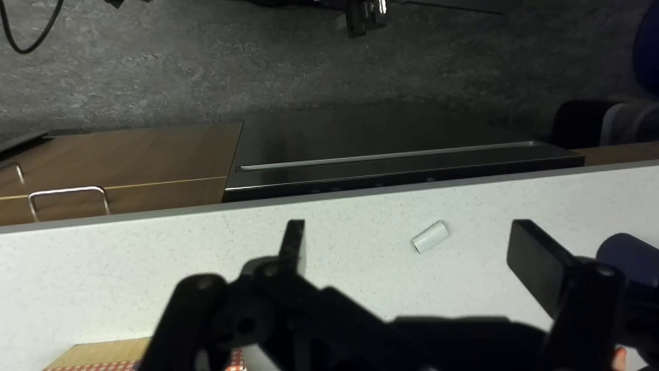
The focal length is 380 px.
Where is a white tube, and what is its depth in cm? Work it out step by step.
Pixel: (431, 237)
Edges: (415, 246), (445, 227)
Size in the image = sqrt((445 - 415)^2 + (246 - 227)^2) = 36 px
Real size: about 5.2 cm
Depth = focal length * real size / size in the image = 380 * 5.2 / 36 = 54.9 cm
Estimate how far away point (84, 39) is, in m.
1.144
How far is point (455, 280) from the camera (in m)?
0.604
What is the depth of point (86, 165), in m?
0.700
